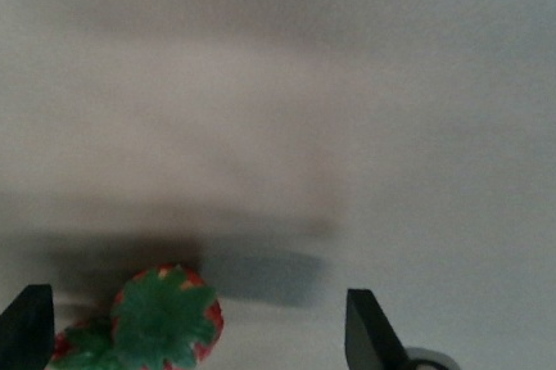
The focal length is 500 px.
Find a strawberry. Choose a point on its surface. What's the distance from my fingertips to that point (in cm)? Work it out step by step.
Where the fingertips would meet: at (204, 297), depth ≈ 16.4 cm
Strawberry: at (166, 314), depth ≈ 13.3 cm
Forward = object depth - fingertip depth = 13.3 - 16.4 = -3.1 cm
Right of the fingertips ≈ -0.8 cm
Down from the fingertips ≈ -0.7 cm
Straight-line distance = √(forward² + right² + down²) = √((-3.1)² + (-0.8)² + (-0.7)²) = 3.3 cm
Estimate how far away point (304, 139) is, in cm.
13.4
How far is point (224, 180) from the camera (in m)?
0.138
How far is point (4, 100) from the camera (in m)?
0.124
